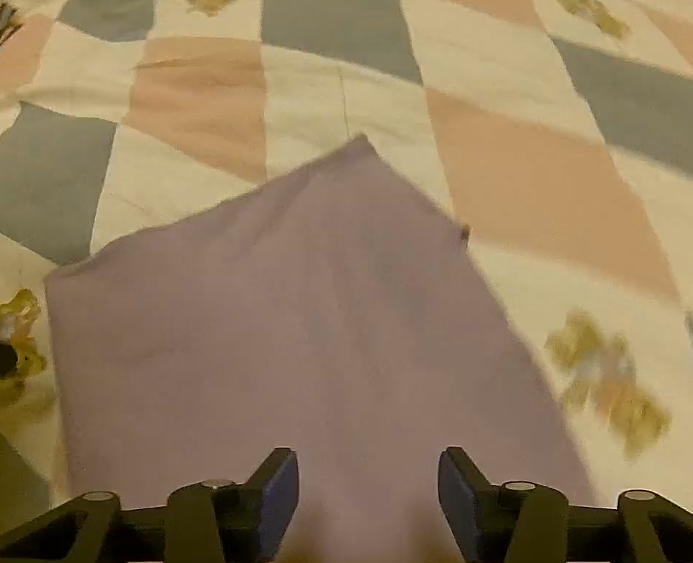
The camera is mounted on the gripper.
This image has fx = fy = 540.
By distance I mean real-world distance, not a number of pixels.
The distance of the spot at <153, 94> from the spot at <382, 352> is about 294 millimeters.
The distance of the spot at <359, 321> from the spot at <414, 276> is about 42 millimeters.
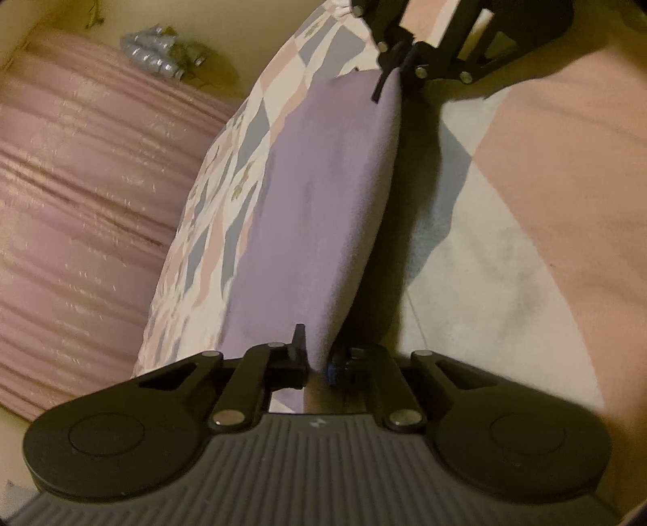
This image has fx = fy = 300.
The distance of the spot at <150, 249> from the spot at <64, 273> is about 618 millimeters.
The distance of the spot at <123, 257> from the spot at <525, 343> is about 1992 millimeters.
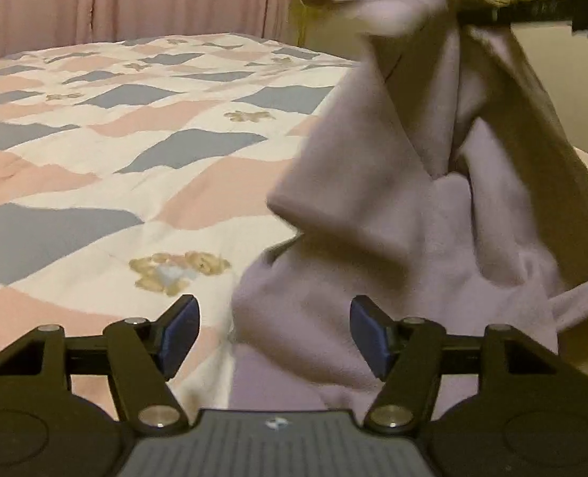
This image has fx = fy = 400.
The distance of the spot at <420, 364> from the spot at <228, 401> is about 132 millimeters.
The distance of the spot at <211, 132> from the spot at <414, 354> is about 477 millimeters.
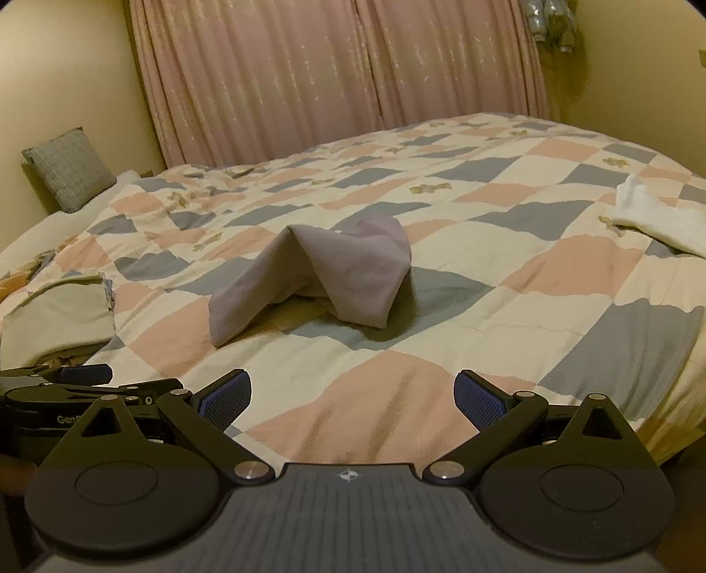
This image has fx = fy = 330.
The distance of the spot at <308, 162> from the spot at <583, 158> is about 898 millimeters.
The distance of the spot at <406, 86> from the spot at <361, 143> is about 891 millimeters.
